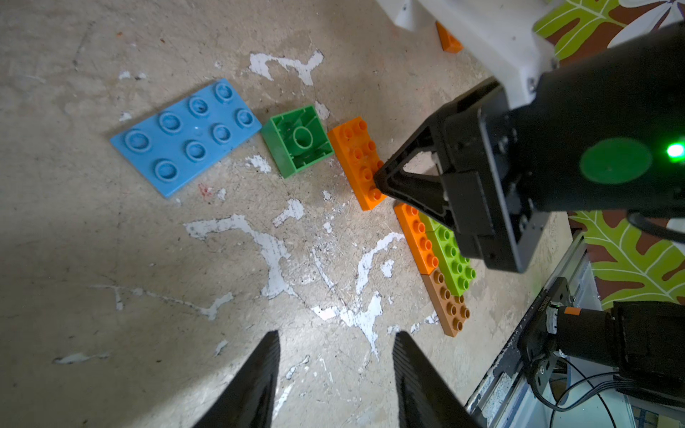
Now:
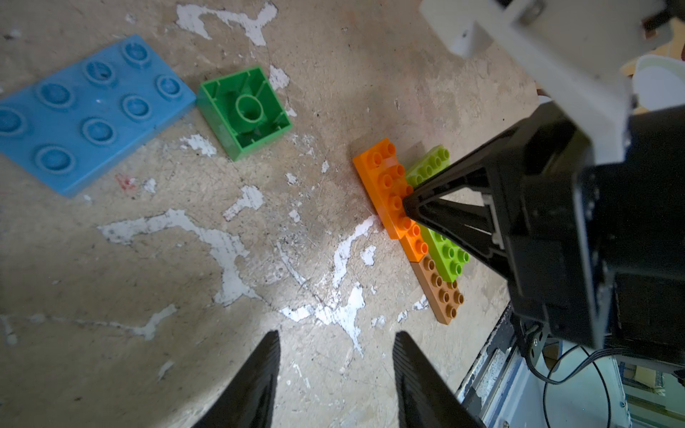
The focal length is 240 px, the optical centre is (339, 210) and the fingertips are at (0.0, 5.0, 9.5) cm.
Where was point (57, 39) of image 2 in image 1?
[169, 80]
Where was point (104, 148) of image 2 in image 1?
[197, 163]
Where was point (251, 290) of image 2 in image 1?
[290, 288]
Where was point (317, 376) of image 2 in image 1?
[339, 372]
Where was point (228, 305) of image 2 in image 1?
[272, 298]
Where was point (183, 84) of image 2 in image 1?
[253, 116]
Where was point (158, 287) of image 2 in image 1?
[221, 277]
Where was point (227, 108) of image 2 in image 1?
[284, 136]
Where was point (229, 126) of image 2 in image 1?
[287, 150]
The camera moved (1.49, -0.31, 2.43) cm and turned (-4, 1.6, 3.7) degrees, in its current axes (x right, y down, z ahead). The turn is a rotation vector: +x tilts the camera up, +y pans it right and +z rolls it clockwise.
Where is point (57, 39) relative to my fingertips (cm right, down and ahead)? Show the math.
Same point in image 1: (169, 80)
Lens distortion: small
Without the rotation = (169, 80) rotated by (4, -1.6, -3.7) degrees = (142, 67)
Parallax in x = 142 − 57 = 85 px
Pixels from centre = 142 − 339 = -197 px
Depth = (focal length × move right − pixels from centre × move ahead) / parallax = (240 × 1.49 − (-197) × 2.43) / 85 = (357.6 − (-478.71)) / 85 = 836.31 / 85 = 9.8 cm
Right of the camera ≈ -11.5 cm
Down from the camera ≈ -6.6 cm
Offset = (right, down, depth) − fingertips = (-11.5, -6.6, 9.8) − (0.0, 5.0, 9.5) = (-11.5, -11.6, 0.3) cm
Between the fingers? no
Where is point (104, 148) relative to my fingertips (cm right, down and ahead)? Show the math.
Same point in image 1: (197, 163)
Lens distortion: small
Without the rotation = (197, 163) rotated by (4, -1.6, -3.7) degrees = (182, 154)
Parallax in x = 182 − 104 = 78 px
Pixels from centre = 182 − 339 = -157 px
Depth = (focal length × move right − pixels from centre × move ahead) / parallax = (240 × 1.49 − (-157) × 2.43) / 78 = (357.6 − (-381.51)) / 78 = 739.11 / 78 = 9.5 cm
Right of the camera ≈ -9.3 cm
Down from the camera ≈ -2.3 cm
Offset = (right, down, depth) − fingertips = (-9.3, -2.3, 9.5) − (0.0, 5.0, 9.5) = (-9.3, -7.3, 0.0) cm
Between the fingers? no
